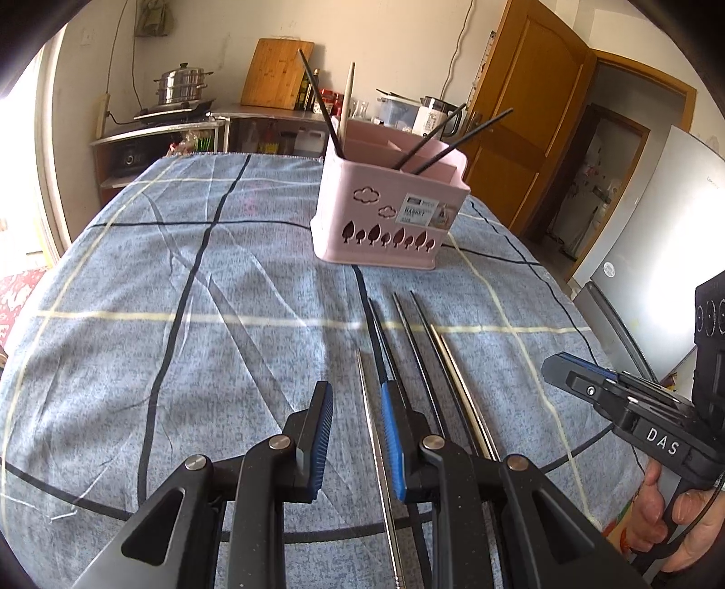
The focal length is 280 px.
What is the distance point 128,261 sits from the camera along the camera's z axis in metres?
0.212

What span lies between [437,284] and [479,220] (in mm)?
307

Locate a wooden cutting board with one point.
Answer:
(277, 74)

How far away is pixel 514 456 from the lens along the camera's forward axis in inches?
2.64

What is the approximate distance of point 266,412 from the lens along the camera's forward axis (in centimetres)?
16.3

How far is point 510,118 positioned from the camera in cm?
108.1

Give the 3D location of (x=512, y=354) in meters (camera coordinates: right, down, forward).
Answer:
(0.159, 0.038, 0.256)

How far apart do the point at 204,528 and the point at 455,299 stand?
0.974 ft

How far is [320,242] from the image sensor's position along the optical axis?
11.44 inches

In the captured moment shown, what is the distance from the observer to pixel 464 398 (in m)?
0.207

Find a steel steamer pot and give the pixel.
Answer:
[182,84]

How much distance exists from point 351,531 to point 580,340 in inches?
15.19

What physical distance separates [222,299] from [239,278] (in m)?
0.029

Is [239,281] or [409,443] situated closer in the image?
[409,443]

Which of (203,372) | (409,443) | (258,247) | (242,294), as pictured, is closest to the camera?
(409,443)

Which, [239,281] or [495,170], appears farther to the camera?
[495,170]

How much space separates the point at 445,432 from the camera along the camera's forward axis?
18.3 cm

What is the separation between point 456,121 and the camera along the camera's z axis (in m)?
1.031

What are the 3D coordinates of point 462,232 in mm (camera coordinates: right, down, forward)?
(171, -141, 424)
